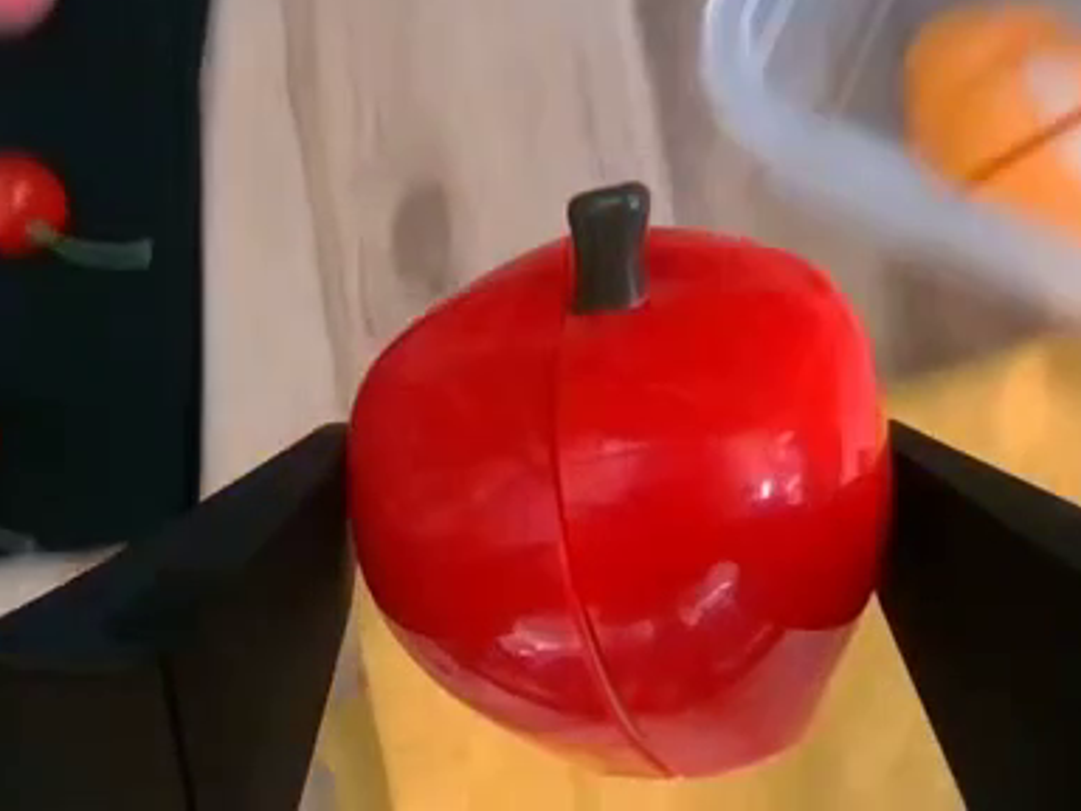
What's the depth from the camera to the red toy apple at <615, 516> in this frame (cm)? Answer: 8.0 cm
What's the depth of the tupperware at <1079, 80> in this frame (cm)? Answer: 18.3 cm
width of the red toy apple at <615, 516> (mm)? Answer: 55 mm
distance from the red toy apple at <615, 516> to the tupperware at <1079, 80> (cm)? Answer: 15.9 cm
